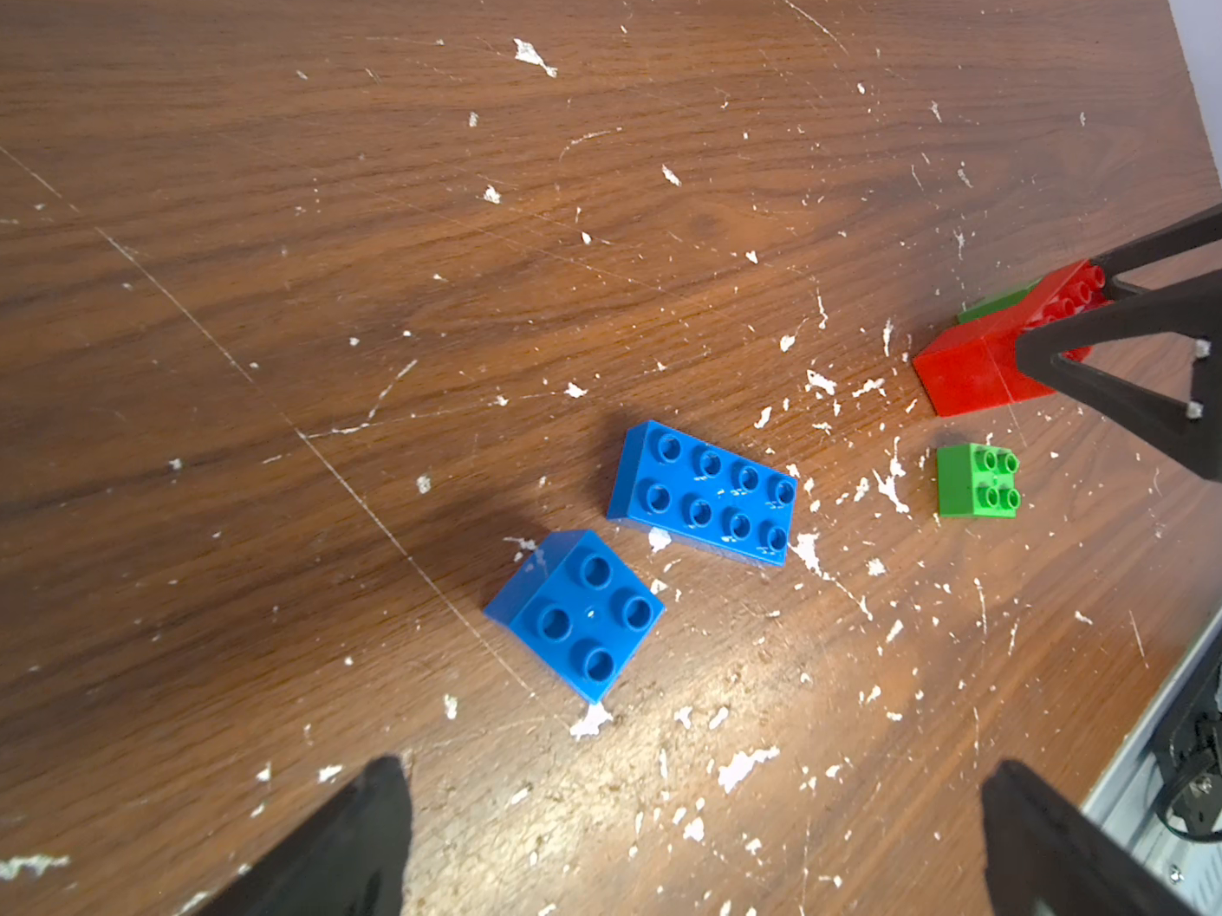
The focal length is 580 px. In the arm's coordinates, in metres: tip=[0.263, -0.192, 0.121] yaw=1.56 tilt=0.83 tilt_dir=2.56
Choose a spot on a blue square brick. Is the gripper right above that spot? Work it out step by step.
Blue square brick: pixel (576, 603)
Where the gripper would land: (562, 676)
Gap right in the image: about 0.003 m
Gap up in the image: about 0.017 m
Image right, in the arm's axes = (cos(yaw), sin(yaw)) = (cos(1.56), sin(1.56)) = (0.011, 1.000)
Image up, in the arm's axes = (-sin(yaw), cos(yaw)) = (-1.000, 0.011)
Move = gap right * image right + gap up * image up = 0.003 * (0.011, 1.000) + 0.017 * (-1.000, 0.011) = (-0.017, 0.003) m
New position = tip + move = (0.263, -0.192) + (-0.017, 0.003) = (0.246, -0.189) m
Length of the move = sqrt((-0.017)^2 + 0.003^2) = 0.017 m
Lined up (within 0.02 m)? 0.017 < 0.02, so yes
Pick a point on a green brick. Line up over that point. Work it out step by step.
Green brick: pixel (975, 470)
Where the gripper would land: (562, 676)
Gap right in the image: about 0.202 m
Gap up in the image: about 0.062 m
Image right, in the arm's axes = (cos(yaw), sin(yaw)) = (cos(1.56), sin(1.56)) = (0.011, 1.000)
Image up, in the arm's axes = (-sin(yaw), cos(yaw)) = (-1.000, 0.011)
Move = gap right * image right + gap up * image up = 0.202 * (0.011, 1.000) + 0.062 * (-1.000, 0.011) = (-0.060, 0.203) m
New position = tip + move = (0.263, -0.192) + (-0.060, 0.203) = (0.203, 0.011) m
Length of the move = sqrt((-0.060)^2 + 0.203^2) = 0.212 m
Lined up already (within 0.02 m)? 0.212 >= 0.02, so no
